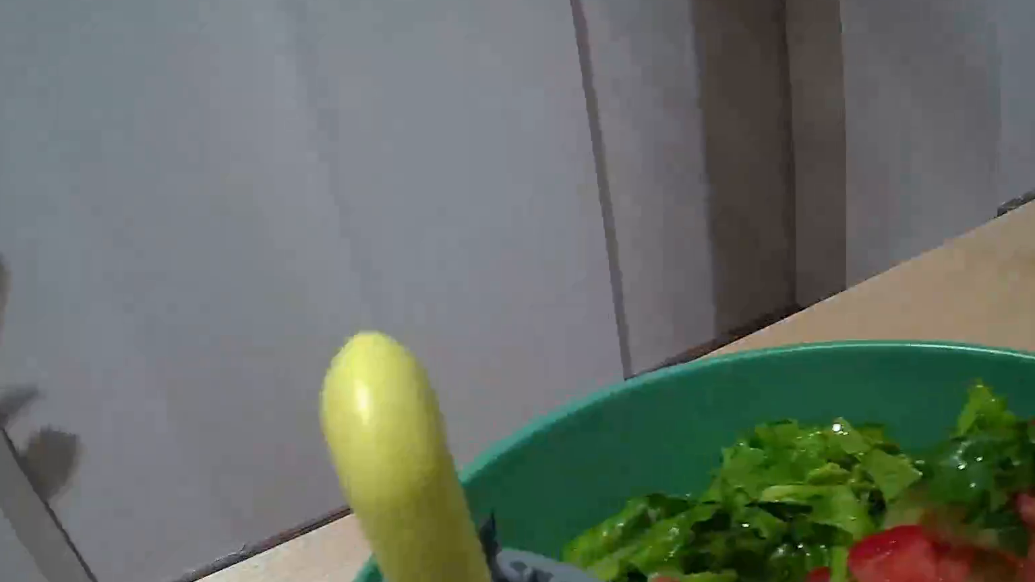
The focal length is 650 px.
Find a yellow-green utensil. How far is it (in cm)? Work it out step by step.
Pixel: (414, 521)
Edge pixels: (371, 548), (470, 517)
Size in the image = sqrt((470 - 371)^2 + (548 - 517)^2) = 104 px
Physical size ≈ 1.2 cm
Distance = focal length * physical size / size in the image = 650 * 1.2 / 104 = 7.5 cm
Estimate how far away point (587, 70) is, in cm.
149.2
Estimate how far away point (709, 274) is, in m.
1.86
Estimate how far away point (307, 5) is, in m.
1.04
